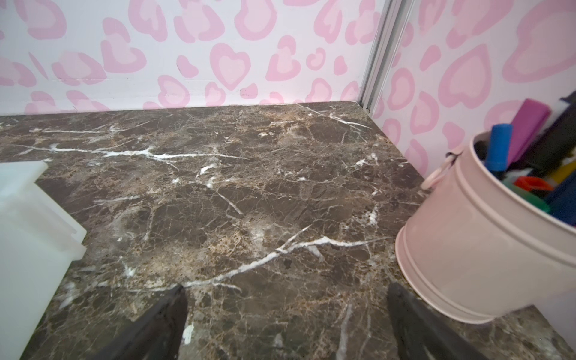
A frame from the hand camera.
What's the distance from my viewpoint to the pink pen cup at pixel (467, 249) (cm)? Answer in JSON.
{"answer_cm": 13.3}
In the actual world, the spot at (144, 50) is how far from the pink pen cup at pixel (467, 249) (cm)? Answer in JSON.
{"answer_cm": 48.4}
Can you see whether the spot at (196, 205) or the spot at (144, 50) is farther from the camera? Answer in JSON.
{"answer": "spot at (144, 50)"}
